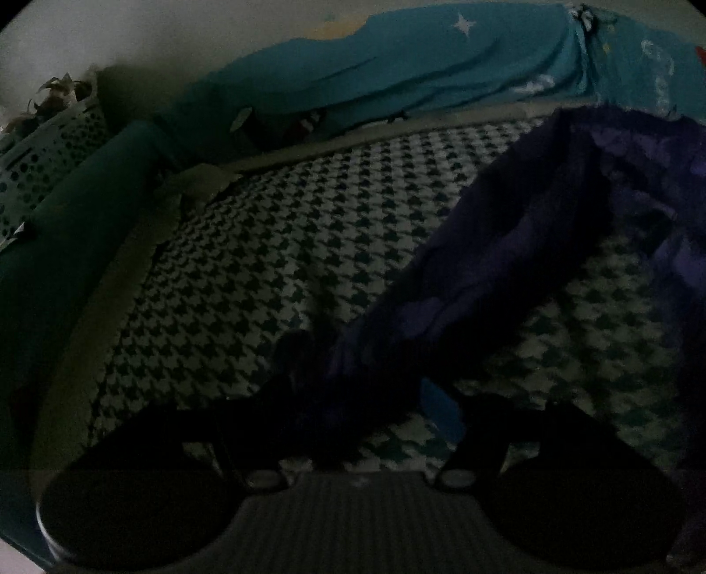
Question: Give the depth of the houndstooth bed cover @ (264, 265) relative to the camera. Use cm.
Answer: 28.6 cm

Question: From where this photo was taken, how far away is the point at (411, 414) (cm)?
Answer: 17.1 cm

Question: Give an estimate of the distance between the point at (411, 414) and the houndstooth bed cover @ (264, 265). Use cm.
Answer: 18.6 cm

